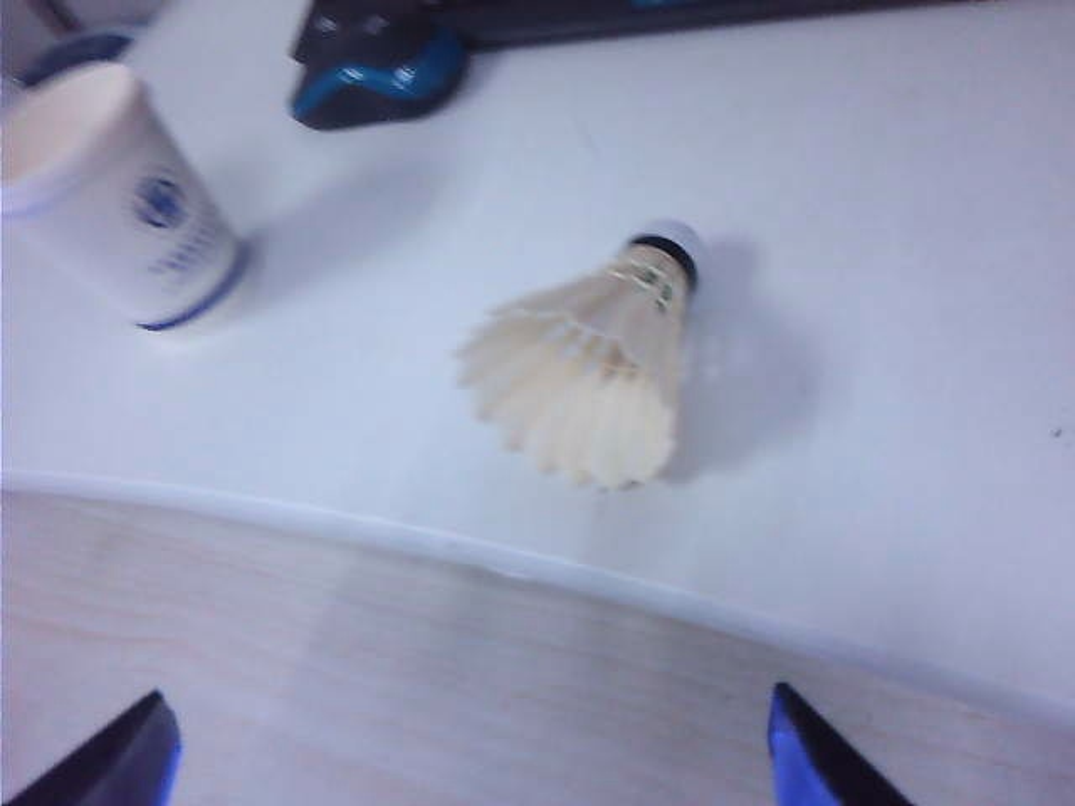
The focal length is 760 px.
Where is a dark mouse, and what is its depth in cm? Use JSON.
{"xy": [390, 68], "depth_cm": 36.3}
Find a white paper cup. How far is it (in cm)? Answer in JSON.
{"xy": [103, 193], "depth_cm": 26.2}
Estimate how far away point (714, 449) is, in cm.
21.8
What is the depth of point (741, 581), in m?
0.19
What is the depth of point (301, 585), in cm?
30.9
